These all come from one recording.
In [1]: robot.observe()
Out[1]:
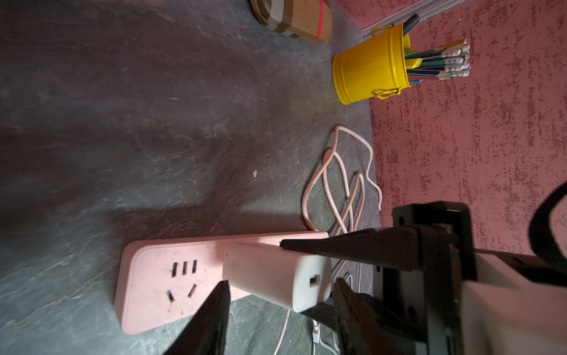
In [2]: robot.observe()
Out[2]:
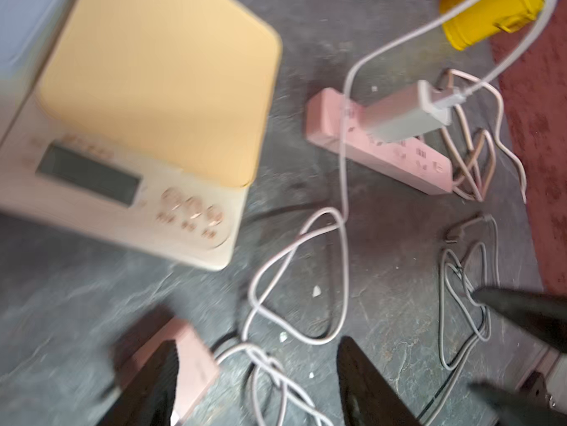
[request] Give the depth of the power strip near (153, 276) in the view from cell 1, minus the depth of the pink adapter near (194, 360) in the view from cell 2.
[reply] -1.8 inches
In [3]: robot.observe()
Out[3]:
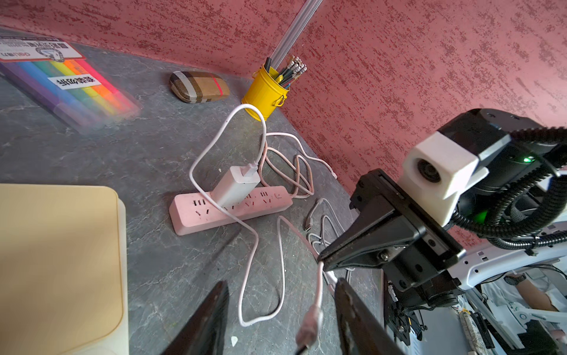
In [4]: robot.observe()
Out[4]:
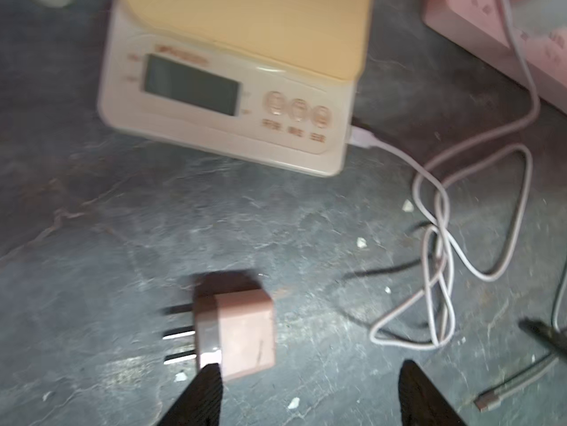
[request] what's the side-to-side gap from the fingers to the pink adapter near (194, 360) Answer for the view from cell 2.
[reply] left by 1.4 inches
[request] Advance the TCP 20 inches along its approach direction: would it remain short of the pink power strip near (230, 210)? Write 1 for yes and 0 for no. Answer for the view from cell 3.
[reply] 0
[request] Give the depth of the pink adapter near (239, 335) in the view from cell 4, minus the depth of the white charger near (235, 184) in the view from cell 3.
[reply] -3.4 inches
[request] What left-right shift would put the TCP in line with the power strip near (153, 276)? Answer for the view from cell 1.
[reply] left by 2.9 inches
